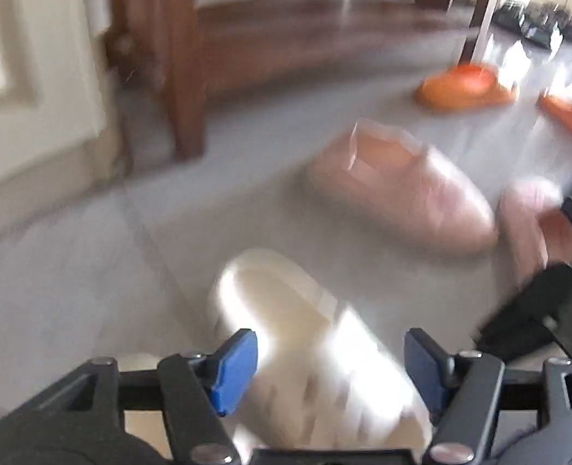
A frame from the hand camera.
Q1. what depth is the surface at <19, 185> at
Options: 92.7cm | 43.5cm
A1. 43.5cm

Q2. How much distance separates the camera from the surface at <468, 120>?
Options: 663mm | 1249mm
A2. 663mm

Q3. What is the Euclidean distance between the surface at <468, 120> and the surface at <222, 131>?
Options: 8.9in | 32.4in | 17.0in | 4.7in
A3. 17.0in

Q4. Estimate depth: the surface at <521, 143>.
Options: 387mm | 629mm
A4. 629mm

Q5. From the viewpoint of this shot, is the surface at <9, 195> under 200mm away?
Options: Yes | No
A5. No

